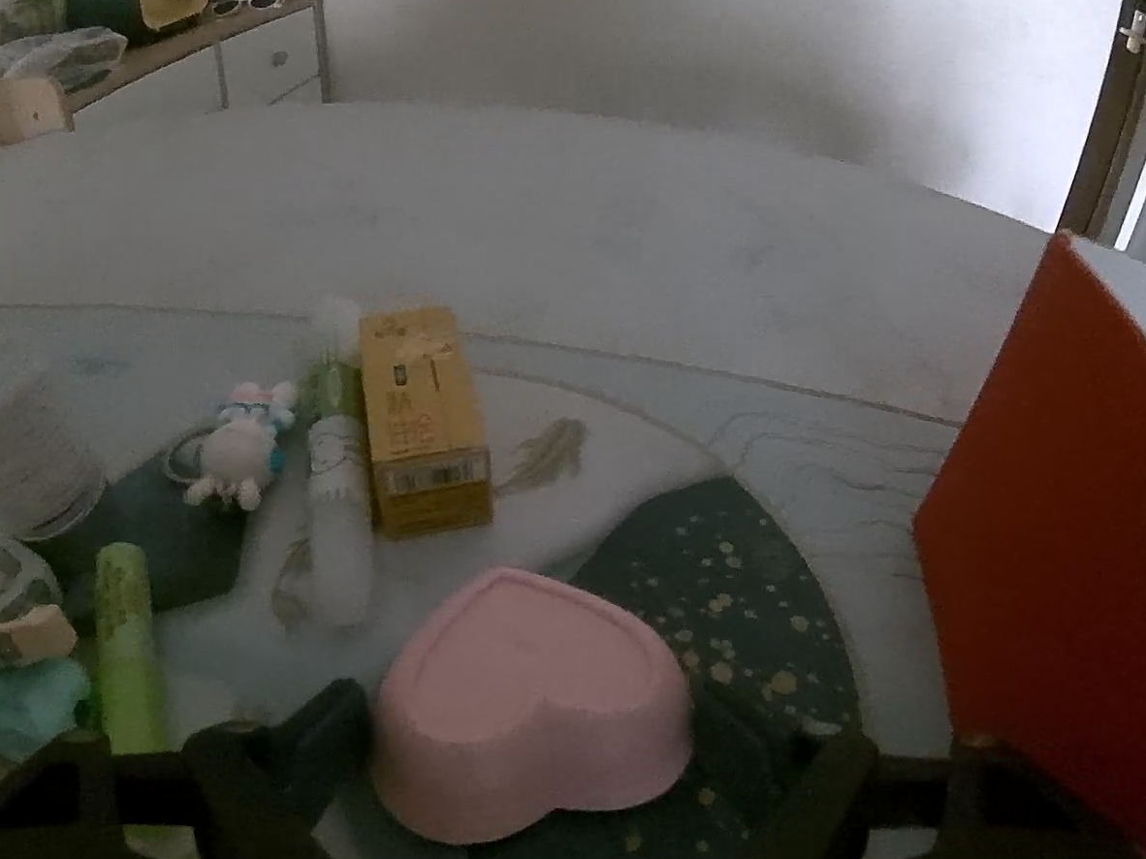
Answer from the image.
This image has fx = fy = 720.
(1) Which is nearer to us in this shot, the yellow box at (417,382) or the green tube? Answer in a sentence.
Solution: In the depth comparison of the yellow box at (417,382) and the green tube, the closer one is the green tube.
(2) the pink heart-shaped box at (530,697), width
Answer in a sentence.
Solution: In reality, the pink heart-shaped box at (530,697) is 0.060 meters wide.
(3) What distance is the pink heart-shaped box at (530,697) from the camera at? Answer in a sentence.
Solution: The distance between the lens and the pink heart-shaped box at (530,697) is 0.134 meters.
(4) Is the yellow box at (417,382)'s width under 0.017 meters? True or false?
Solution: False
